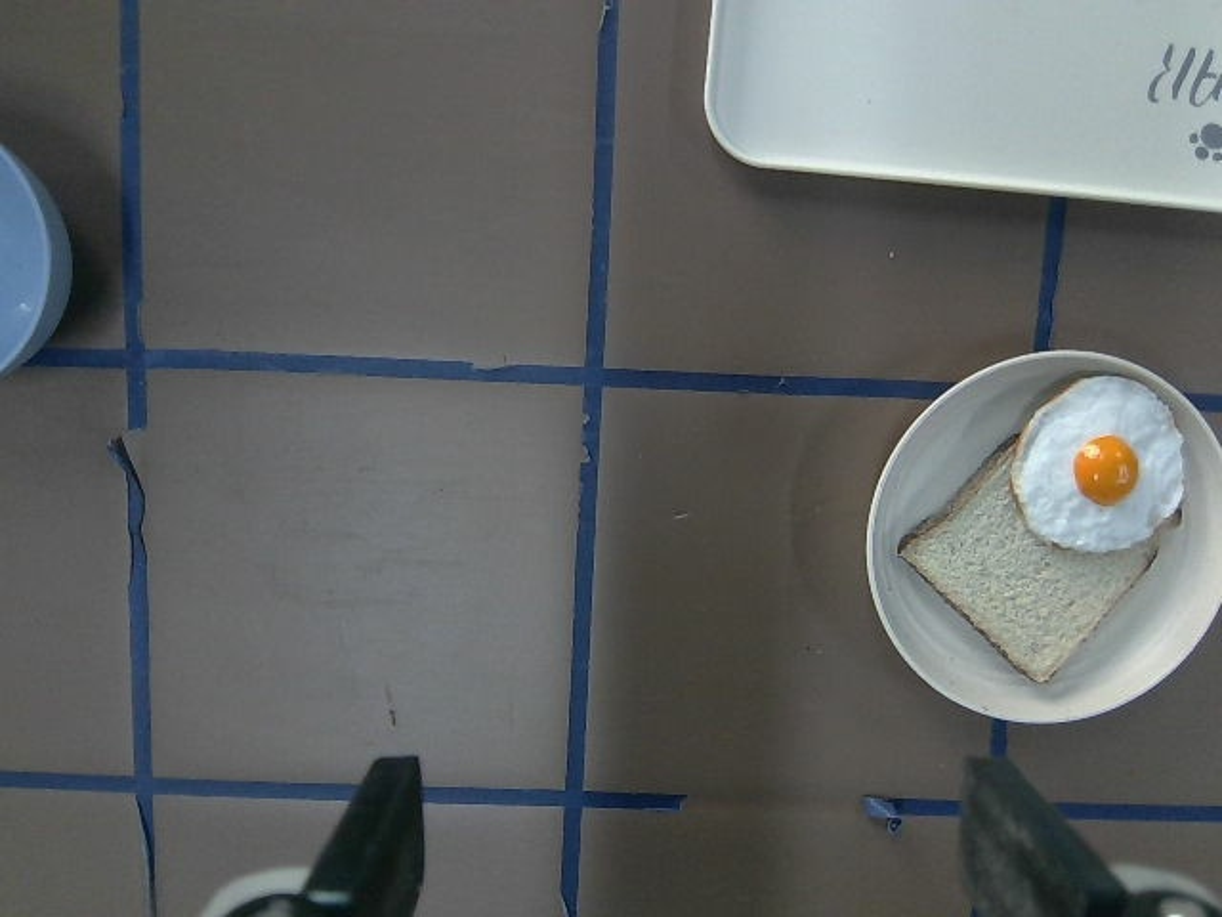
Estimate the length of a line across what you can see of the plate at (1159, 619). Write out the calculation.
Physical size ≈ 20.0 cm
Opposite edges: (1044, 354), (1044, 721)
Size in the image = 721 - 354 = 367 px
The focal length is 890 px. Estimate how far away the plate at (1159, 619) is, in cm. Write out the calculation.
Depth = focal length × physical size / size in the image = 890 × 20.0 / 367 = 48.5 cm
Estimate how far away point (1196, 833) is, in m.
0.52
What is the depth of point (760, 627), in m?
0.50
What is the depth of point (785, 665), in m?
0.50
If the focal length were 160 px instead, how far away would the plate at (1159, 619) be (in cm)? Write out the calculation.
Depth = focal length × physical size / size in the image = 160 × 20.0 / 367 = 8.7 cm
